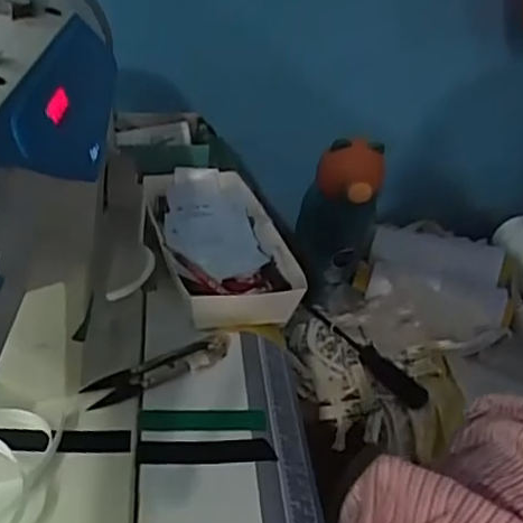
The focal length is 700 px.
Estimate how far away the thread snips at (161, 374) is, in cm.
46.5
